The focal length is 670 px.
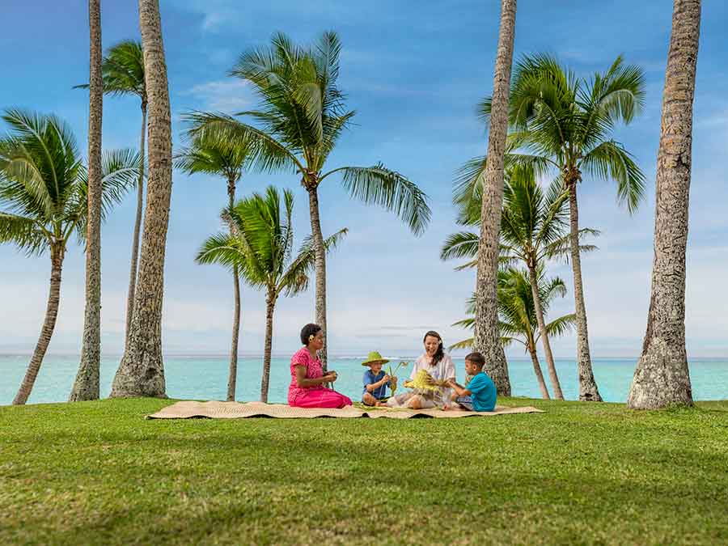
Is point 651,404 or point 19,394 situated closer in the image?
point 651,404

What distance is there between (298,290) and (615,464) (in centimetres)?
1803

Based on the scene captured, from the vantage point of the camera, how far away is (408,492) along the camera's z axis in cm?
439

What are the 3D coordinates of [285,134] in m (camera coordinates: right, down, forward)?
(-2.17, -3.83, 18.35)

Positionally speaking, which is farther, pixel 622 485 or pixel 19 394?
pixel 19 394

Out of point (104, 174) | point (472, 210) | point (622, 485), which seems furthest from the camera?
point (472, 210)

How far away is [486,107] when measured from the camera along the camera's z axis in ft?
67.1

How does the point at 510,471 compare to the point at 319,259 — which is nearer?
the point at 510,471

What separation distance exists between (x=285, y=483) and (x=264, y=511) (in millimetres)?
617

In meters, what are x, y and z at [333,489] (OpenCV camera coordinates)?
(-0.20, 1.43, 4.39)

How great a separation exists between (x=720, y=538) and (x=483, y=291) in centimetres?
1022

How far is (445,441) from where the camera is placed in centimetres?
650

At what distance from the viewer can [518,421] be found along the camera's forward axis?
8.37 metres

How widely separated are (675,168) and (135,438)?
8141mm

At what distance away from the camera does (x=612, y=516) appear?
162 inches

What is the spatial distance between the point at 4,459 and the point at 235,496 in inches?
89.7

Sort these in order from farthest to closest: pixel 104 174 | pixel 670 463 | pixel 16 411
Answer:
pixel 104 174 → pixel 16 411 → pixel 670 463

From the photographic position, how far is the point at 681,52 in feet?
33.4

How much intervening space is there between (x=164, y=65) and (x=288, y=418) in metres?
8.10

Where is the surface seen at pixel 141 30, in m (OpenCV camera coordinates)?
(-4.41, -4.80, 12.96)

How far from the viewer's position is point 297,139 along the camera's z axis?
18428mm

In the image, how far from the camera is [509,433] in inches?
281

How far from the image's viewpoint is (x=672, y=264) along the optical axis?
31.7 feet
